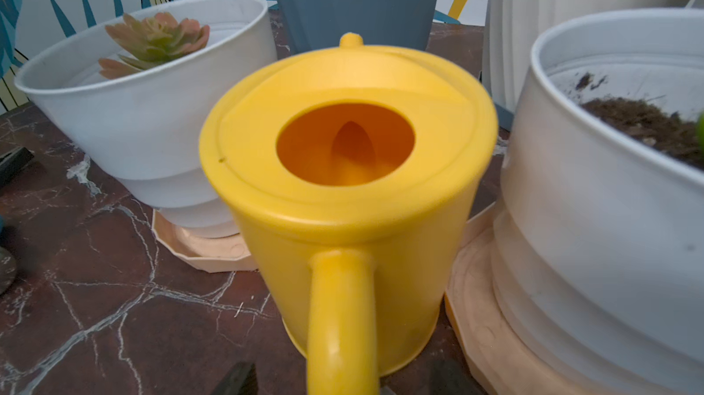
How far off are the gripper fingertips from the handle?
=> 4.1 centimeters
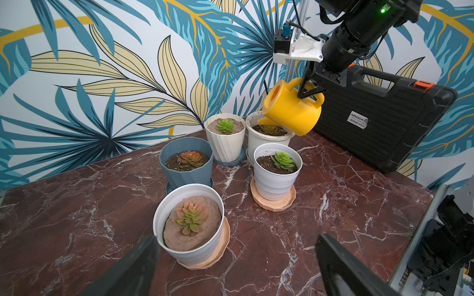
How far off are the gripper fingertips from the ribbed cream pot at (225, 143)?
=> 43.2 centimeters
